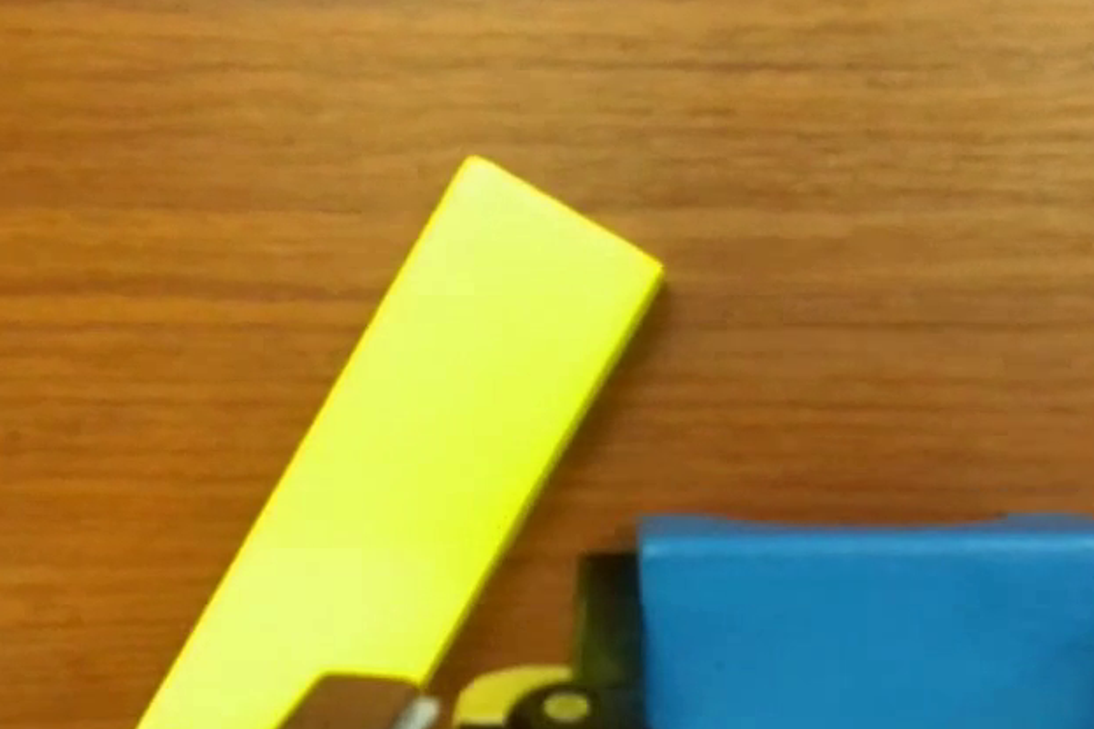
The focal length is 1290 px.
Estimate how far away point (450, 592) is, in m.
0.17
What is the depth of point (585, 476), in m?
0.18
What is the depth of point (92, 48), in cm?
18.4
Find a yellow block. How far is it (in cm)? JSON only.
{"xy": [518, 295], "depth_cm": 16.7}
